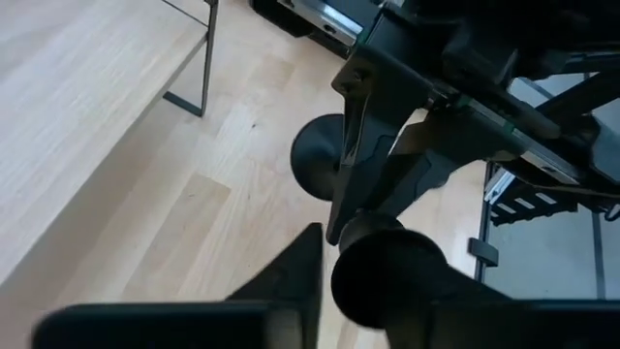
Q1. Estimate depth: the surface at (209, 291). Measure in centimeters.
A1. 33.0 cm

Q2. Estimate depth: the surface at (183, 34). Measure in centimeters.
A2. 25.1 cm

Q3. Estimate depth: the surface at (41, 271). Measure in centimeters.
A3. 28.5 cm

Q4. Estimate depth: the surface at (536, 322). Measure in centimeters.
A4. 3.5 cm

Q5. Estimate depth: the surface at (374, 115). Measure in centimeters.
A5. 12.0 cm

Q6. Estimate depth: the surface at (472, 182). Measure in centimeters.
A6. 52.8 cm

